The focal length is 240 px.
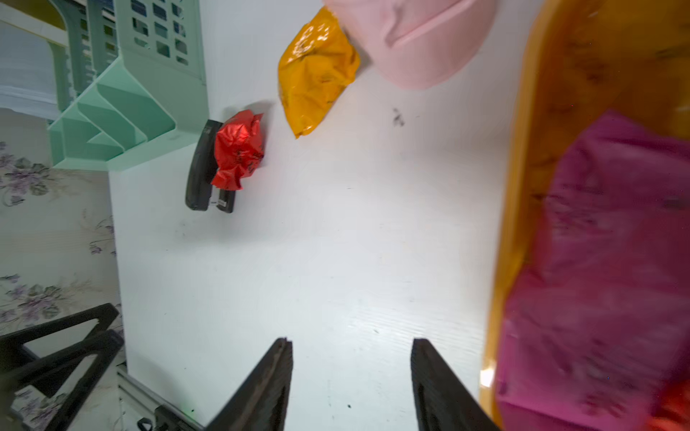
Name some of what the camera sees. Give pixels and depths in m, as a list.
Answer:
- pink packet (616,262): 0.098 m

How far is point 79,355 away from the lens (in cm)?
17.0

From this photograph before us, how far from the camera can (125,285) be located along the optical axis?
1.574ft

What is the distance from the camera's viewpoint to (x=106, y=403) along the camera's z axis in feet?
1.707

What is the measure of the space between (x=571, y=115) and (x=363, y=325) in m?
0.208

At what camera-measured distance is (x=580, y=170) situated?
0.105 m

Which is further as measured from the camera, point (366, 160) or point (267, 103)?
point (267, 103)

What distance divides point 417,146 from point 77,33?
504 millimetres

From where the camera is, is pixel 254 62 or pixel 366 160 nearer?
pixel 366 160

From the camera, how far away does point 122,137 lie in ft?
1.198

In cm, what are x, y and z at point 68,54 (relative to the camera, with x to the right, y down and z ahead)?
(-39.2, -21.2, 34.1)

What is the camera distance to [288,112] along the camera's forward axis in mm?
214

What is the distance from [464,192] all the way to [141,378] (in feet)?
2.121

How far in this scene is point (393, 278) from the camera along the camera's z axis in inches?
8.22

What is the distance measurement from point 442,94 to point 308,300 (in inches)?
8.52

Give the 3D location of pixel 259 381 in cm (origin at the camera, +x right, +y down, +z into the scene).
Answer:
(-2.7, 4.8, 7.5)

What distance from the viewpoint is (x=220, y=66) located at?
0.301 m

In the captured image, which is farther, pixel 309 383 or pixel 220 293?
pixel 220 293
